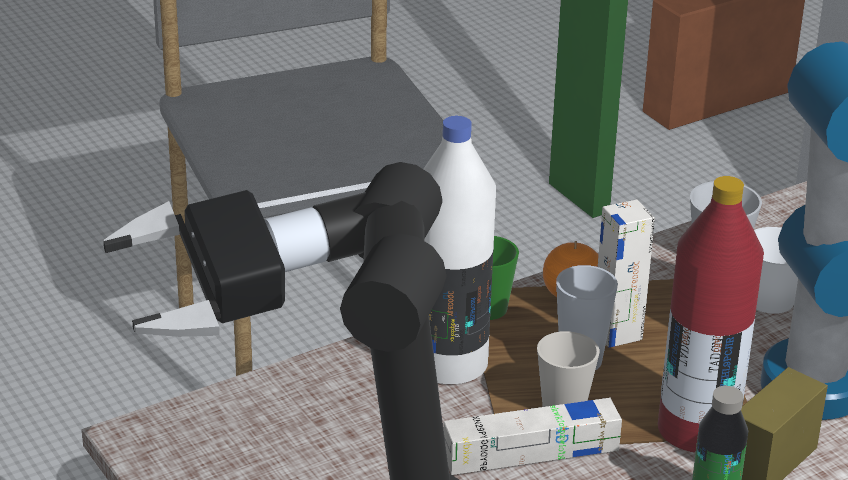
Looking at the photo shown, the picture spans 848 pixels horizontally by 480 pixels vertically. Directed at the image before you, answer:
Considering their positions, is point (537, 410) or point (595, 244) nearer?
point (537, 410)

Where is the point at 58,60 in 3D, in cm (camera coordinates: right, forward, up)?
(-84.2, 434.8, 41.3)

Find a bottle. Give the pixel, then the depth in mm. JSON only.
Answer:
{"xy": [709, 312], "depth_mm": 1922}

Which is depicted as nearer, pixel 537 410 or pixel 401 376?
pixel 401 376

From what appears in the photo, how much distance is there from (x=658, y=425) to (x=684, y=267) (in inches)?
8.68

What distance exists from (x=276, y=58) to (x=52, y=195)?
74.4 centimetres

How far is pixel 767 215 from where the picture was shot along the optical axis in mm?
2429

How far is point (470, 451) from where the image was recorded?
1970 millimetres

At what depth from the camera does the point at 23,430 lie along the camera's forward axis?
3222mm

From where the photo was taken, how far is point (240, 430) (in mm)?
2042

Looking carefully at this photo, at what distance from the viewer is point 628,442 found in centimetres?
203.4

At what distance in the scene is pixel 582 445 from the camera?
2.004m

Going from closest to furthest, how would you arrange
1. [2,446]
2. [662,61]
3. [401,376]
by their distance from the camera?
1. [401,376]
2. [2,446]
3. [662,61]

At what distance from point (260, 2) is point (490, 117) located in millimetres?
1020

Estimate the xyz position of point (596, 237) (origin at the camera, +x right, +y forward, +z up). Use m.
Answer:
(0.344, 3.764, 0.005)

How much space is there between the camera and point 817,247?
6.517 ft

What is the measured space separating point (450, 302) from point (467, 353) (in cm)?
7.5

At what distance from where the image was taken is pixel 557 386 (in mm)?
2033
